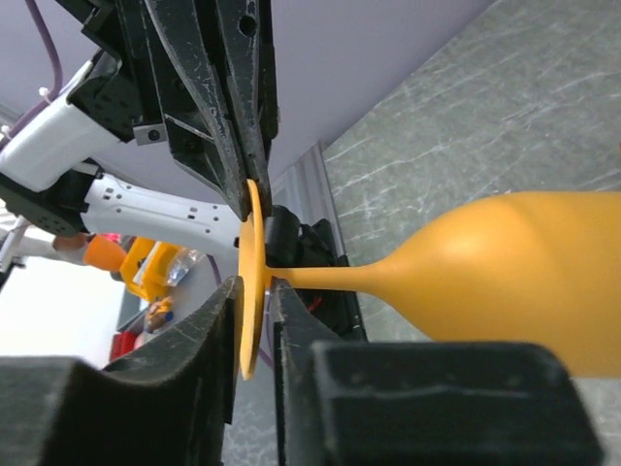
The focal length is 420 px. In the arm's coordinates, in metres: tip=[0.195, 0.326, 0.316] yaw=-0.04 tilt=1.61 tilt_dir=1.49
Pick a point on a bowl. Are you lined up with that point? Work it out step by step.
Bowl: at (535, 282)
Going straight down, the gripper lands at: (568, 458)
Error right in the image ≈ 0.068 m (measured in the arm's xy plane; from this camera angle, the point appears left of the landing spot)
Error up in the image ≈ 0.004 m
Image right, in the arm's axes = (cos(yaw), sin(yaw)) = (cos(-0.04), sin(-0.04)) = (0.999, -0.040)
Image up, in the arm's axes = (-sin(yaw), cos(yaw)) = (0.040, 0.999)
Move = error right × image right + error up × image up = 0.068 × (0.999, -0.040) + 0.004 × (0.040, 0.999) = (0.068, 0.001) m
Target = tip + move = (0.195, 0.326) + (0.068, 0.001) = (0.263, 0.327) m
Length of the move = √(0.068² + 0.001²) = 0.068 m
Lined up (within 0.02 m)? 0.068 ≥ 0.02, so no
